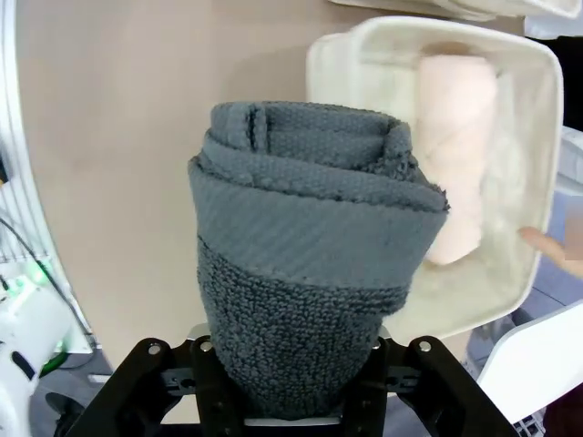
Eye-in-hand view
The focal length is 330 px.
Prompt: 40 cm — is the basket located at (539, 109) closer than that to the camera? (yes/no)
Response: Yes

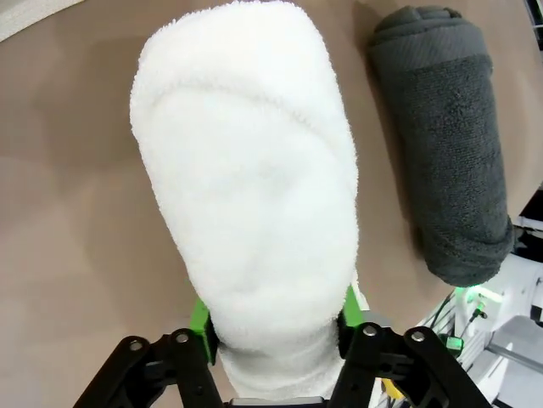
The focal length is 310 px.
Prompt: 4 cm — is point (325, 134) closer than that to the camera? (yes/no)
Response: No

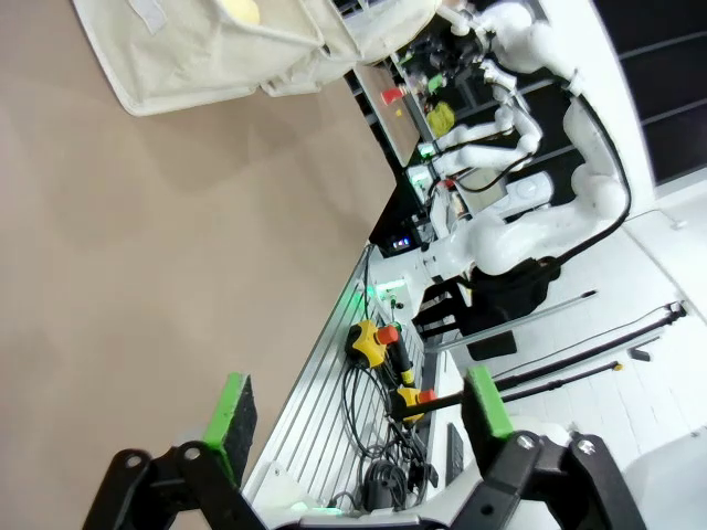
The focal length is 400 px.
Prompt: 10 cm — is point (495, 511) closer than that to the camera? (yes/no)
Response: Yes

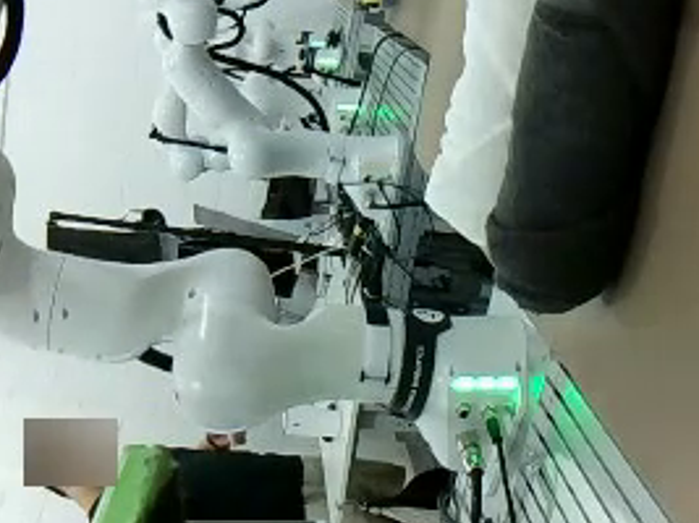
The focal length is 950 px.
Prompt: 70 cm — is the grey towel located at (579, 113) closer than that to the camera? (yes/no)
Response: Yes

